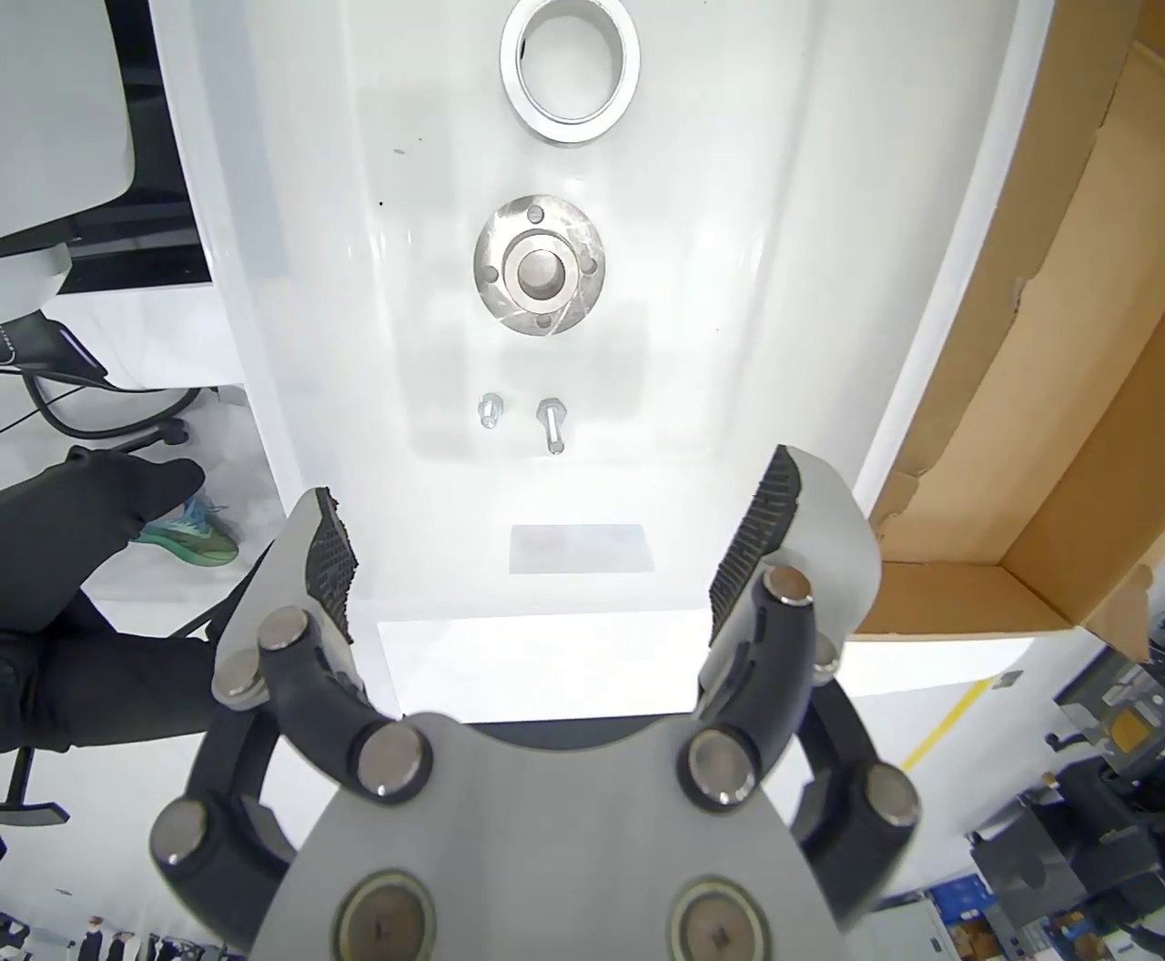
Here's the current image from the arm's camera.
Is the round metal flange at column 540, row 261 more than 20 mm wide, edge to edge? (yes/no) Yes
The round metal flange at column 540, row 261 vs the long silver bolt at column 552, row 411, which is nearer the lens? The round metal flange
